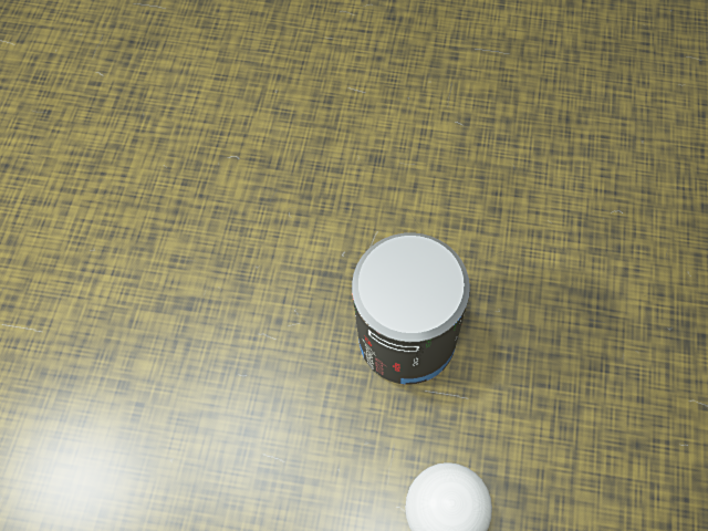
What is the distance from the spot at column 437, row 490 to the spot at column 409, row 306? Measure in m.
About 0.118 m.
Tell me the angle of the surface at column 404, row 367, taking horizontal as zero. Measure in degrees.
About 90 deg.
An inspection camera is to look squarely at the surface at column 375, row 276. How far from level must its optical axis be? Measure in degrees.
About 90 deg.
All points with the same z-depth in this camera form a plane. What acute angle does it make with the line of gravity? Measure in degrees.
About 66 deg.
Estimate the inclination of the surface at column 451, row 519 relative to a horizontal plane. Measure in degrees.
About 20 deg.
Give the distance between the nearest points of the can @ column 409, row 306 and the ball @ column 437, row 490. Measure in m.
About 0.063 m.
